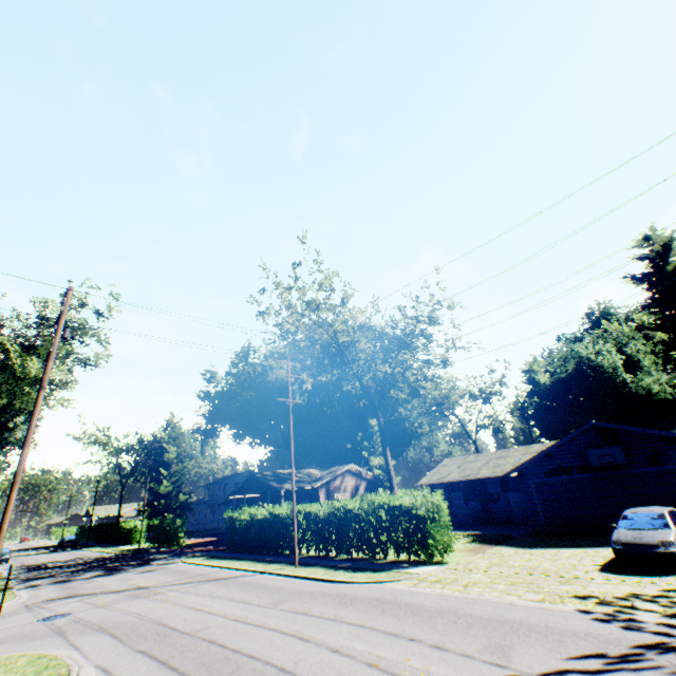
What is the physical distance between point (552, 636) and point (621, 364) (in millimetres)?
54894

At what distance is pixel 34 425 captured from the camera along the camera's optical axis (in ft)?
38.3

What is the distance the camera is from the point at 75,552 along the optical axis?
42.2 meters

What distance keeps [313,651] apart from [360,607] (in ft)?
10.2

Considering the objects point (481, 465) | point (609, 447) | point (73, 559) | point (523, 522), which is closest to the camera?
point (609, 447)

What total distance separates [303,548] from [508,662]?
62.2 feet

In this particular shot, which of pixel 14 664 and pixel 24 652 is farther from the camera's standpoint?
pixel 24 652

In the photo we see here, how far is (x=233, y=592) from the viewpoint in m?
14.3

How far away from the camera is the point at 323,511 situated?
20547 millimetres

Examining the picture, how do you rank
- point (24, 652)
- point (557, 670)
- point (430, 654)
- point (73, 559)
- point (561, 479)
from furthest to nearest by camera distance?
point (73, 559), point (561, 479), point (24, 652), point (430, 654), point (557, 670)

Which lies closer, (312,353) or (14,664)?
(14,664)

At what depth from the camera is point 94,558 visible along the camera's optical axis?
33.6 metres

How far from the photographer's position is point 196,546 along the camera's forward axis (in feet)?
112

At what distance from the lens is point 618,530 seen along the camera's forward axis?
12477 millimetres

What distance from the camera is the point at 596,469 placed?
63.3 feet

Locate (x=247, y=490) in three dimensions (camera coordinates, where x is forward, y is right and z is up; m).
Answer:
(39.44, -10.54, -17.81)

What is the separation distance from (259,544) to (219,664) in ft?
59.1

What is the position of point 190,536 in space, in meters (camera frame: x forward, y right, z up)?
(50.09, -21.84, -29.35)

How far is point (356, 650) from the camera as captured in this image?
7.73 m

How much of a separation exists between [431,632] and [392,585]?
4.83 meters

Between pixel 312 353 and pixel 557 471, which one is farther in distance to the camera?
pixel 312 353

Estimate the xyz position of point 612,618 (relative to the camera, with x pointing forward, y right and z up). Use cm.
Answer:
(791, 641, -656)

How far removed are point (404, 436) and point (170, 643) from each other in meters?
64.3
